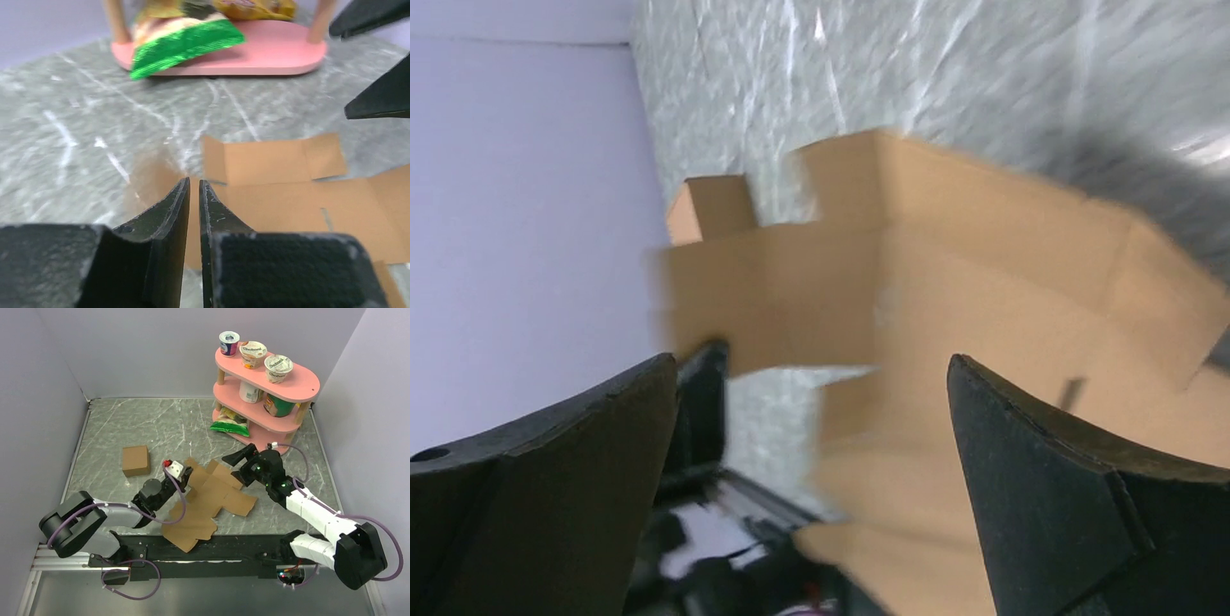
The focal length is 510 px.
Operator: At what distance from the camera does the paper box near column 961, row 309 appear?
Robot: about 27.7 cm
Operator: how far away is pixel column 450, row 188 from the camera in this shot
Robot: about 69.3 cm
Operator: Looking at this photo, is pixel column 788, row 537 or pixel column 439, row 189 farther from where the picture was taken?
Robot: pixel column 439, row 189
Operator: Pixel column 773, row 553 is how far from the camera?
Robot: about 57.5 cm
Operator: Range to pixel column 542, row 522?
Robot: about 8.1 cm
